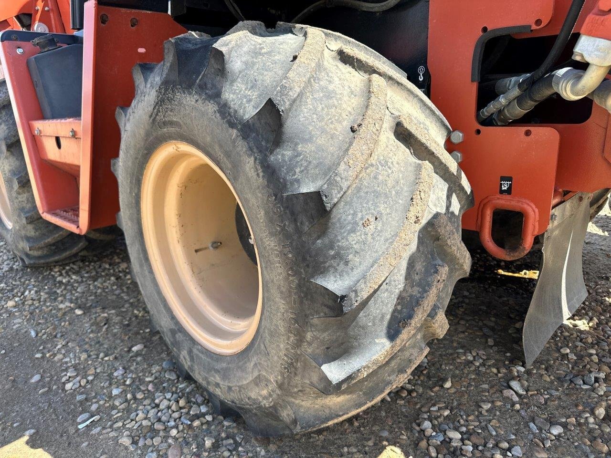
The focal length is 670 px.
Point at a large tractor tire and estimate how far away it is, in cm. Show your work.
Location: (290, 220)
Opposite edges: (236, 28), (346, 416)
Apparent size = √((346 - 236)² + (416 - 28)²) = 403 px
Actual size ≈ 93.9 cm
Depth = focal length · actual size / apparent size = 670 · 93.9 / 403 = 156.1 cm
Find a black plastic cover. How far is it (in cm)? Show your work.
Location: (58, 81)
Opposite edges: (57, 48), (60, 117)
Apparent size = √((60 - 57)² + (117 - 48)²) = 69 px
Actual size ≈ 26.4 cm
Depth = focal length · actual size / apparent size = 670 · 26.4 / 69 = 256.3 cm
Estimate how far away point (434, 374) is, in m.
2.11
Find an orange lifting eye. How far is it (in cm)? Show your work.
Location: (525, 226)
Opposite edges: (499, 195), (517, 258)
Apparent size = √((517 - 499)² + (258 - 195)²) = 66 px
Actual size ≈ 17.1 cm
Depth = focal length · actual size / apparent size = 670 · 17.1 / 66 = 173.6 cm
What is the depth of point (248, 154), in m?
1.53
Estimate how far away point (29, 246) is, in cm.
303.6
